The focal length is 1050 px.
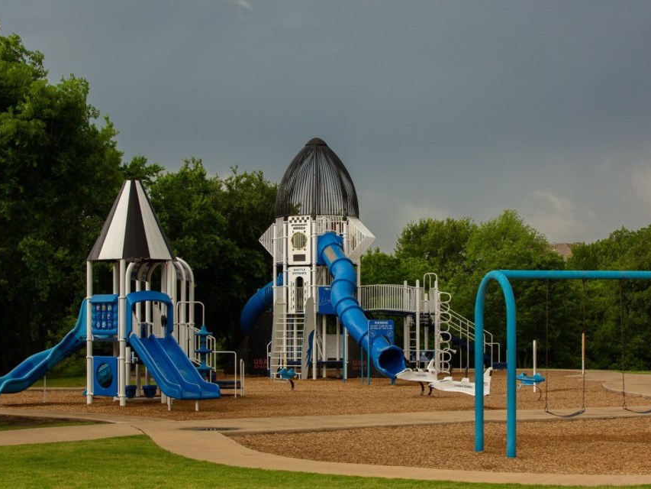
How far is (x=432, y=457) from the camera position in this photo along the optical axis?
47.6 ft

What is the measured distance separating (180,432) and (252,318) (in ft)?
91.0

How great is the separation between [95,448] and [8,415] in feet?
24.0

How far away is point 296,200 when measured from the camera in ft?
140

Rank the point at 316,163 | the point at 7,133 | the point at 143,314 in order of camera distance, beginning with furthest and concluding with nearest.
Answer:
the point at 316,163 → the point at 143,314 → the point at 7,133

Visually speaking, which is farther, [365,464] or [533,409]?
[533,409]

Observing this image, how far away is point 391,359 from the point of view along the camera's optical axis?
117 ft

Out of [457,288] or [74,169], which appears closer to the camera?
[74,169]

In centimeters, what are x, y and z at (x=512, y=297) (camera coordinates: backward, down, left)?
(-1438, 73, -256)

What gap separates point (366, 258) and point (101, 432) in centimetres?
5098

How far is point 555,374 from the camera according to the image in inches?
1734

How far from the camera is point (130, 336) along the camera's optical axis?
24.1 metres

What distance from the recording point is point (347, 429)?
1832 centimetres

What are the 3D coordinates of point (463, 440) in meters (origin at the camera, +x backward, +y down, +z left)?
(-16.71, 3.12, -2.20)

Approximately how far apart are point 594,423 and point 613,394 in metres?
9.17

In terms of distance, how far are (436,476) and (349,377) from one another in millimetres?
29681

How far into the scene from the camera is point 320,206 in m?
42.7

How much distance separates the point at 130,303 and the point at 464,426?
9.02 meters

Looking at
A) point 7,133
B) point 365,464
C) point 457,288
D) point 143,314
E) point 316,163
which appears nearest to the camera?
point 365,464

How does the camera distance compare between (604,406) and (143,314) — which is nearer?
(604,406)

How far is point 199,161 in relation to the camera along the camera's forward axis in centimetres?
5142

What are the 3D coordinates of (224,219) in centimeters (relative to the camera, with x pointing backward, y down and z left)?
(-4771, -112, 457)

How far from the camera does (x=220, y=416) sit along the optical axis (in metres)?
21.1
